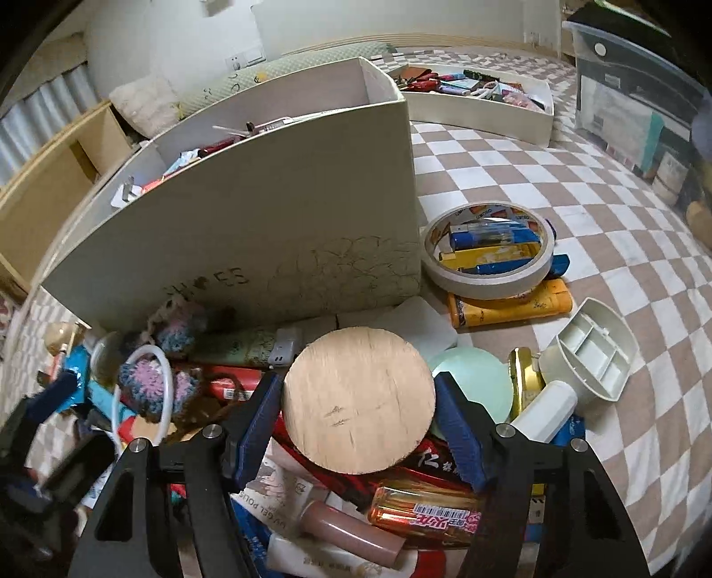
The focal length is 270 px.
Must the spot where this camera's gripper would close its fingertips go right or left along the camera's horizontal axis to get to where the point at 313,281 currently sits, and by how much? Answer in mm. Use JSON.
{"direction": "left", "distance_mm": 24}

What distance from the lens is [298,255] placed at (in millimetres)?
125

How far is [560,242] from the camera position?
162 mm

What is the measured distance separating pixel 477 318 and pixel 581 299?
8.2 centimetres

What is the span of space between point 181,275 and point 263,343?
0.061 m

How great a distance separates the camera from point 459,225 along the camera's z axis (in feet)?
0.573

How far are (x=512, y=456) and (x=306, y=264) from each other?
116 mm

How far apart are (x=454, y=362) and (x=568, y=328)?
0.207 ft

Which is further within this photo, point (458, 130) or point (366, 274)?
point (458, 130)

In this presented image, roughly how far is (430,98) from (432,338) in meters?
0.334

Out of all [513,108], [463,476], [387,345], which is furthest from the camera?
[513,108]

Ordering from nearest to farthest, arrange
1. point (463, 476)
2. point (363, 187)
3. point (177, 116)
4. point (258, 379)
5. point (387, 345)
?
point (463, 476) → point (363, 187) → point (387, 345) → point (258, 379) → point (177, 116)

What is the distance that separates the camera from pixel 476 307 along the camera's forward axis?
5.50 inches

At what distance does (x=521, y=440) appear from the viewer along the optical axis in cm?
6.6

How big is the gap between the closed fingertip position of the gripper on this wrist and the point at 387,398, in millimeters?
26

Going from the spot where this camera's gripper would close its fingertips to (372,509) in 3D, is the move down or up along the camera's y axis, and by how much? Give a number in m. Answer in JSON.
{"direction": "down", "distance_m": 0.049}

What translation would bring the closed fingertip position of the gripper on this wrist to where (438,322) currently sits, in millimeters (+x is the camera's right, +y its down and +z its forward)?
(43, -28, 17)

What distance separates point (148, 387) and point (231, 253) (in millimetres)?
96

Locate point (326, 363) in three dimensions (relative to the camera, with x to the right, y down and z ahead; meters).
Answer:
(-0.014, 0.025, 0.119)

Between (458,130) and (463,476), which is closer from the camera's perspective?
(463,476)

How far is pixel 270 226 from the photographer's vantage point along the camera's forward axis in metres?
0.109

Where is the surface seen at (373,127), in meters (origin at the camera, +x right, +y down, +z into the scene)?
(0.005, -0.059, 0.077)

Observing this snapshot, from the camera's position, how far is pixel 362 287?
14.7 centimetres

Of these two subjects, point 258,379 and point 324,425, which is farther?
point 258,379

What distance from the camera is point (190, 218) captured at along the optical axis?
9.9 centimetres

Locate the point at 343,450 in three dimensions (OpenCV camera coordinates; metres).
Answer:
(-0.006, 0.056, 0.096)

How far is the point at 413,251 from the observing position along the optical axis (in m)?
0.128
